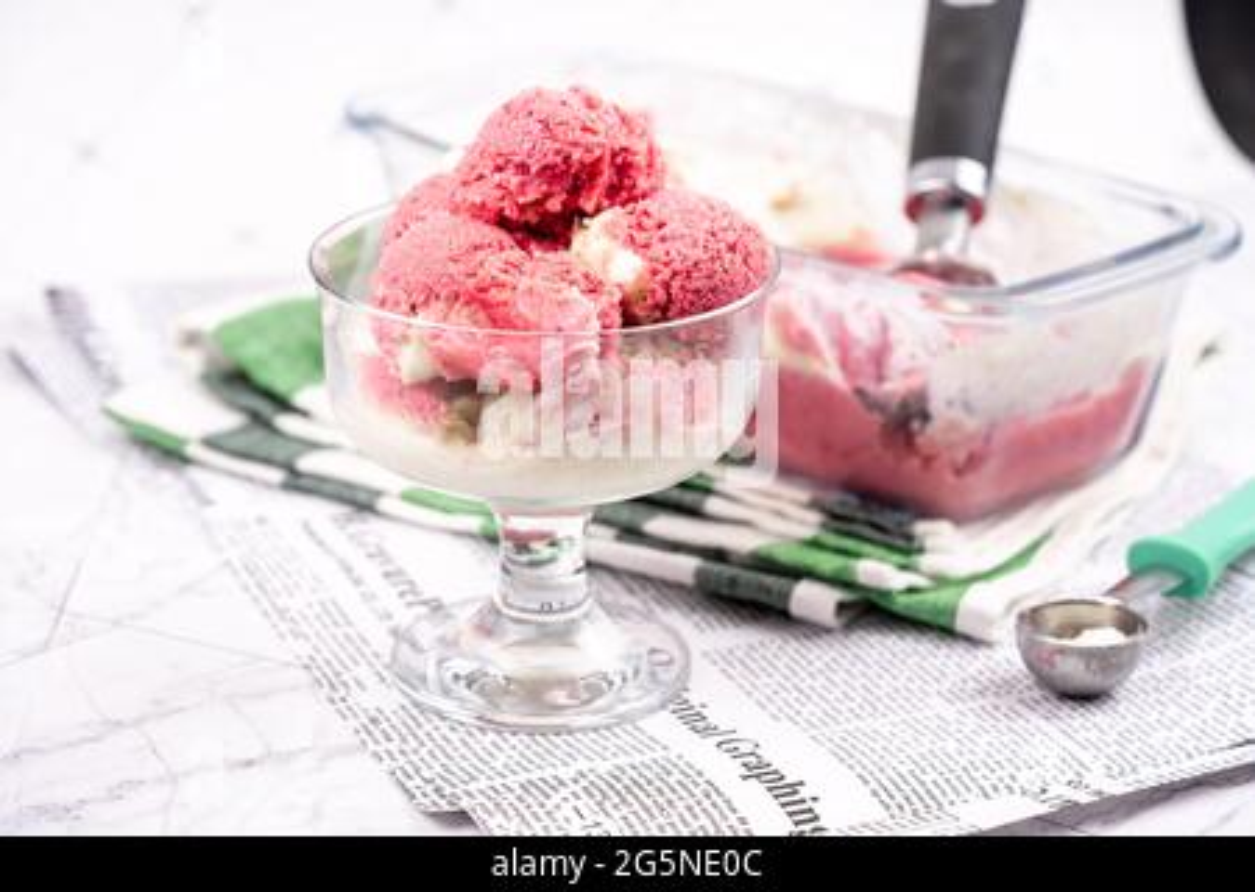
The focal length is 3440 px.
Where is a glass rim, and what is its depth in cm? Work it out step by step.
Location: (486, 330)
Opposite edges: (308, 263), (765, 296)
Span in the image = sqrt((765 - 308)**2 + (296 - 263)**2) = 458 px
Physical span ~ 10.5 cm
Distance = focal length * physical span / span in the image = 3440 * 10.5 / 458 = 78.9 cm
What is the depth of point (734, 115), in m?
0.998
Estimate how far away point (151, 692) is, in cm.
78.6
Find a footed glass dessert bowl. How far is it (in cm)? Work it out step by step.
Location: (534, 475)
Opposite edges: (389, 207), (601, 720)
Span in the image = sqrt((601 - 389)**2 + (720 - 207)**2) = 555 px
Physical span ~ 12.2 cm
Distance = focal length * physical span / span in the image = 3440 * 12.2 / 555 = 75.6 cm
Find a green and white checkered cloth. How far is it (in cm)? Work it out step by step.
Location: (651, 531)
Opposite edges: (115, 397), (1069, 564)
Span in the image = sqrt((1069 - 115)**2 + (564 - 397)**2) = 969 px
Physical span ~ 24.2 cm
Distance = focal length * physical span / span in the image = 3440 * 24.2 / 969 = 85.9 cm
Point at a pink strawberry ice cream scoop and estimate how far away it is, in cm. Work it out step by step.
Location: (481, 302)
Opposite edges: (375, 296), (617, 308)
Span in the image = sqrt((617 - 375)**2 + (308 - 296)**2) = 242 px
Physical span ~ 5.2 cm
Distance = focal length * physical span / span in the image = 3440 * 5.2 / 242 = 73.9 cm
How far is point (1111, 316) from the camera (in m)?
0.871
